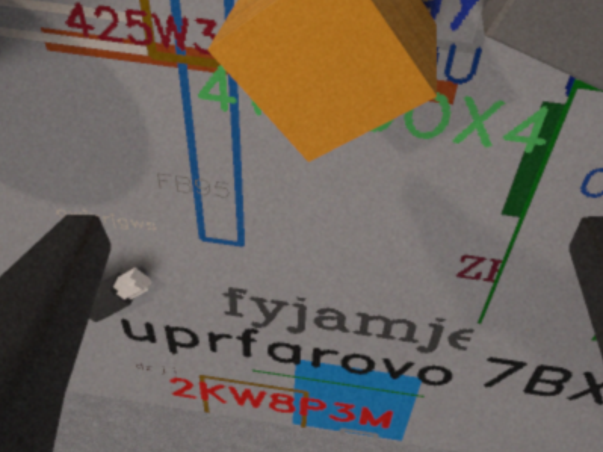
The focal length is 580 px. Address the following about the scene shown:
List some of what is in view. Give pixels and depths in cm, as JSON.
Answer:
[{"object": "cube", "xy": [331, 38], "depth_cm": 14.9}, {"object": "plug", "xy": [118, 294], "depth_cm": 30.7}]

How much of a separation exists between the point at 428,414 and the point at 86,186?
244 millimetres

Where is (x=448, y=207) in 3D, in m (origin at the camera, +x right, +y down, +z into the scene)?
(0.063, -0.008, 0.244)

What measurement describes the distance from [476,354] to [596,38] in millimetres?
197

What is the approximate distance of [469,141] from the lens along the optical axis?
21.8cm

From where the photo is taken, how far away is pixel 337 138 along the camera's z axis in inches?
6.77

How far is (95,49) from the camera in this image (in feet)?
0.72

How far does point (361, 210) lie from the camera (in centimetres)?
25.4

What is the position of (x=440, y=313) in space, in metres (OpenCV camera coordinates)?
(0.072, 0.045, 0.295)

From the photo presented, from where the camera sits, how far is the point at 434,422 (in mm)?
372

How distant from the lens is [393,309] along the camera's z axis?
0.30m

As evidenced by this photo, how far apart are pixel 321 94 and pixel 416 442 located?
11.98 inches

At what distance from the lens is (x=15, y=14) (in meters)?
0.21

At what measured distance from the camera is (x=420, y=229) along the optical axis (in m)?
0.26
